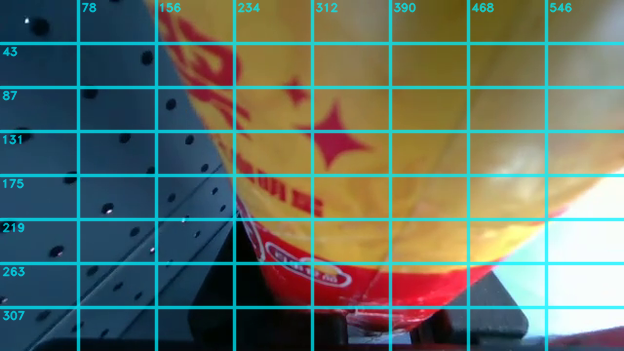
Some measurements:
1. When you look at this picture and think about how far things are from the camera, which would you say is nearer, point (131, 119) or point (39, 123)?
Point (39, 123)
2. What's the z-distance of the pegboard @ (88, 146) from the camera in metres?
0.124 m
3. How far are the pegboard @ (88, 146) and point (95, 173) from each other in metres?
0.013 m
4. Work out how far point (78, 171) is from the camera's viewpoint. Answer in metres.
0.125 m
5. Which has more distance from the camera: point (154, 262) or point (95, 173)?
Point (154, 262)
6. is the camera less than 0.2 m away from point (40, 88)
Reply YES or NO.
YES
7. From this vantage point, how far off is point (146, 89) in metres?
0.133 m
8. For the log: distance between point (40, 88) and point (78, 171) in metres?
0.035 m
